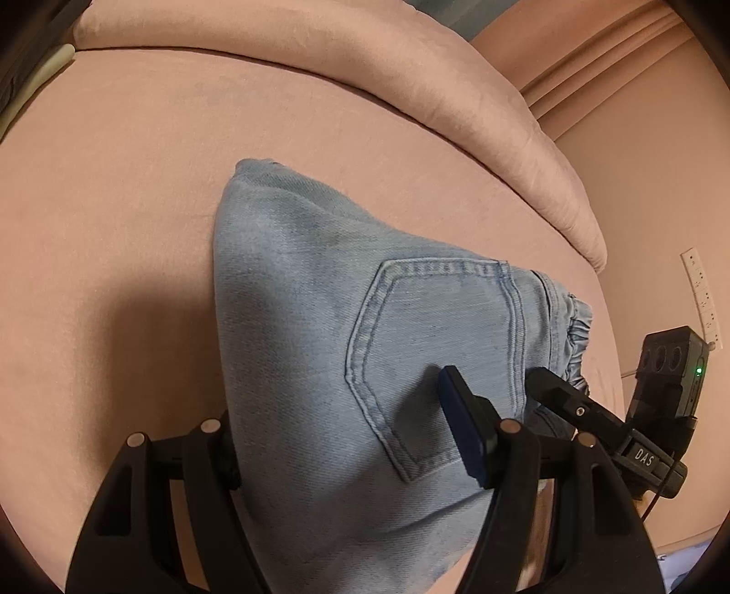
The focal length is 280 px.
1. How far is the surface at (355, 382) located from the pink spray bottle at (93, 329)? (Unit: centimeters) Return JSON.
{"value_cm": null}
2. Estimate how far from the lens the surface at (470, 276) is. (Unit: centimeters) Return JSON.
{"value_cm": 15.1}
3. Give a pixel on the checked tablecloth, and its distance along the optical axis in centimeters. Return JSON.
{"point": null, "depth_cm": null}
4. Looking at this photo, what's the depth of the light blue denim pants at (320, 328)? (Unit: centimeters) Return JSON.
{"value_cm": 11.1}
